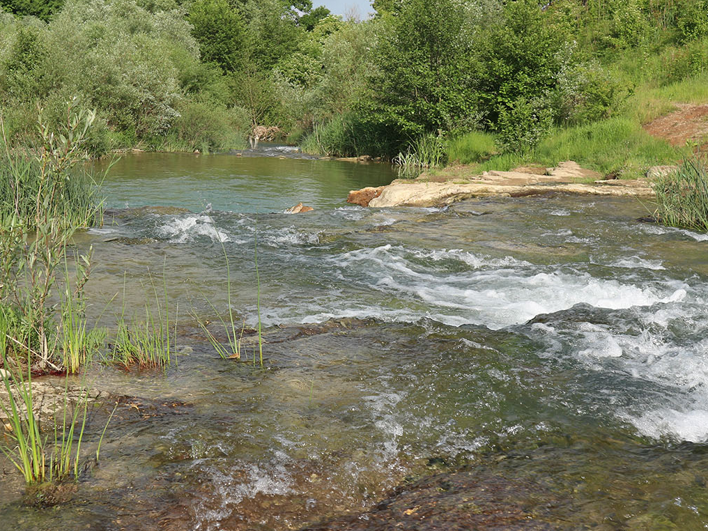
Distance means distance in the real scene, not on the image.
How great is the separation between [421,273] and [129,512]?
7028 millimetres

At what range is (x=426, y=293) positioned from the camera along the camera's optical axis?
28.7 feet

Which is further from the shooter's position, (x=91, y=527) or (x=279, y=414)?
(x=279, y=414)

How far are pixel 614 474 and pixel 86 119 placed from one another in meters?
3.96

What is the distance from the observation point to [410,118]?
85.5 ft

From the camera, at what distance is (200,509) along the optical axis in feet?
10.8

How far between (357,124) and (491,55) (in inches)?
346

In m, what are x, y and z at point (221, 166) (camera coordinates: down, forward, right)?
(-3.91, 27.08, -5.23)

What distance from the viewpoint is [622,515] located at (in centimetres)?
349

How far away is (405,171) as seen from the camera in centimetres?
2346

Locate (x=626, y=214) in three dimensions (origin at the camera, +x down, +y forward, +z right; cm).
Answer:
(-104, 1452, 544)

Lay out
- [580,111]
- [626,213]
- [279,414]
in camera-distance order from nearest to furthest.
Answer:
[279,414] → [626,213] → [580,111]

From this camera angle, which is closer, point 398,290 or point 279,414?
point 279,414

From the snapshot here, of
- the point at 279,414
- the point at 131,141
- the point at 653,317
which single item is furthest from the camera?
the point at 131,141

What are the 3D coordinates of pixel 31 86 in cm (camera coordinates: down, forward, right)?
(-695, 2606, -1255)

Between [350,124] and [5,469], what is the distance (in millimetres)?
28912

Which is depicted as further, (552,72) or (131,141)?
(131,141)

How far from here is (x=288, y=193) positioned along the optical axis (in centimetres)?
1989

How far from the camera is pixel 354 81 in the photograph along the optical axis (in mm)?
33347

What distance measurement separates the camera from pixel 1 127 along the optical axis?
23.6 ft

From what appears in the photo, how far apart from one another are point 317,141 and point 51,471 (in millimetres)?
30538

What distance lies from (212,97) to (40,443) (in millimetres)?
37536

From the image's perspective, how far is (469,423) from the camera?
4.62m
